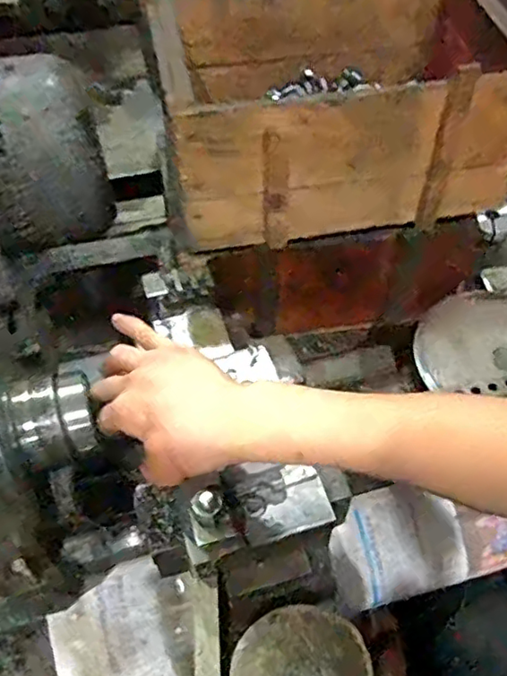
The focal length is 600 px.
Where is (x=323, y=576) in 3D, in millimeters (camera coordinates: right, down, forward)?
(56, 190, 461)

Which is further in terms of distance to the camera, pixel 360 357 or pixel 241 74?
pixel 241 74

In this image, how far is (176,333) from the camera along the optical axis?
0.599 metres

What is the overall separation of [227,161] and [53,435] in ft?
0.987

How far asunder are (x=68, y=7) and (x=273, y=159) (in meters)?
0.842

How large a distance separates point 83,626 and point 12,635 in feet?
0.244

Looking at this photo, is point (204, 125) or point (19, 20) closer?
point (204, 125)

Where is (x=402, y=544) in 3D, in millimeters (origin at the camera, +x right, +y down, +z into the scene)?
(156, 216, 601)

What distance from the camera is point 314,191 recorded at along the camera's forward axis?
2.037 ft

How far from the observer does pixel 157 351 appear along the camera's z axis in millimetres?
420

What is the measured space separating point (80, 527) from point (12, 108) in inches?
16.13

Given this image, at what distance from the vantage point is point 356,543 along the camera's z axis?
23.54 inches

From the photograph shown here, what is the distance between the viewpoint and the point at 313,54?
0.767 meters

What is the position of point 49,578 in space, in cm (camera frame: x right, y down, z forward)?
(-17.1, 20.1, 49.2)

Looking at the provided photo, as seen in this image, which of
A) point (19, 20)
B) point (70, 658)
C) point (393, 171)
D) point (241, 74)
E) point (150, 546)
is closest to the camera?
point (150, 546)

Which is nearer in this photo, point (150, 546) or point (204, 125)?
point (150, 546)

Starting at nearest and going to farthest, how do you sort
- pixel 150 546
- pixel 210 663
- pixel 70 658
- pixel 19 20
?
pixel 210 663 → pixel 150 546 → pixel 70 658 → pixel 19 20

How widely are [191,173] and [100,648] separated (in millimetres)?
462

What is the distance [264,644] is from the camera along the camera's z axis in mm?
403

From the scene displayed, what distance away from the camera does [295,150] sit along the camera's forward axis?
582 millimetres

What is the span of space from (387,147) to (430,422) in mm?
344

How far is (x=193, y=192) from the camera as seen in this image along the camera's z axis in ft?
1.994

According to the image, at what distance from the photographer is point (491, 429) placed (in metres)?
0.325
